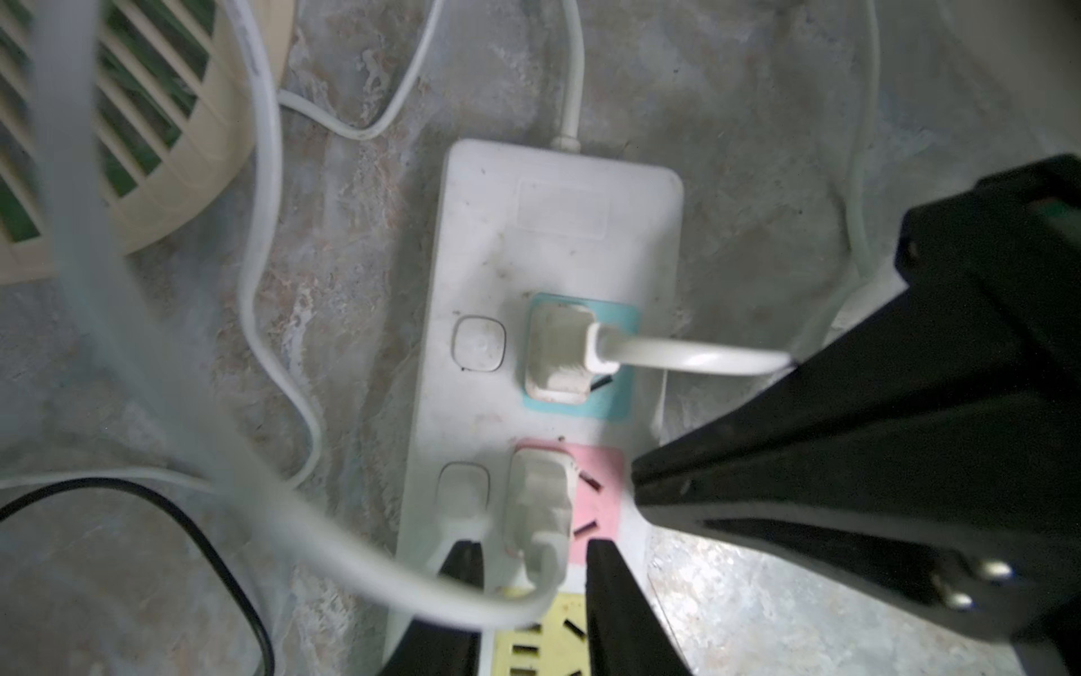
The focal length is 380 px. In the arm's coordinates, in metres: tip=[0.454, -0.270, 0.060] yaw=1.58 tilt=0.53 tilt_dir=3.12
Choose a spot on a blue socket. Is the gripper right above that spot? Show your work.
Blue socket: at (622, 395)
Where the gripper would land: (535, 555)
Gap right in the picture ~ 0.026 m
Gap up in the picture ~ 0.037 m
Picture right, in the arm's axes = (cos(yaw), sin(yaw)) = (cos(1.58), sin(1.58)) = (-0.009, 1.000)
Picture up, in the arm's axes = (-sin(yaw), cos(yaw)) = (-1.000, -0.009)
Move = gap right * picture right + gap up * picture up = 0.026 * (-0.009, 1.000) + 0.037 * (-1.000, -0.009) = (-0.037, 0.026) m
Goal = tip + move = (0.454, -0.270) + (-0.037, 0.026) = (0.417, -0.244) m
Length of the move = sqrt((-0.037)**2 + 0.026**2) = 0.045 m
Lined up (within 0.02 m)? 0.045 >= 0.02, so no
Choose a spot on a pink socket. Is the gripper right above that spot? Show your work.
Pink socket: at (602, 503)
Where the gripper would land: (535, 555)
Gap right in the picture ~ 0.020 m
Gap up in the picture ~ 0.006 m
Picture right, in the arm's axes = (cos(yaw), sin(yaw)) = (cos(1.58), sin(1.58)) = (-0.009, 1.000)
Picture up, in the arm's axes = (-sin(yaw), cos(yaw)) = (-1.000, -0.009)
Move = gap right * picture right + gap up * picture up = 0.020 * (-0.009, 1.000) + 0.006 * (-1.000, -0.009) = (-0.006, 0.020) m
Goal = tip + move = (0.454, -0.270) + (-0.006, 0.020) = (0.448, -0.250) m
Length of the move = sqrt((-0.006)**2 + 0.020**2) = 0.021 m
Lined up (within 0.02 m)? 0.021 >= 0.02, so no
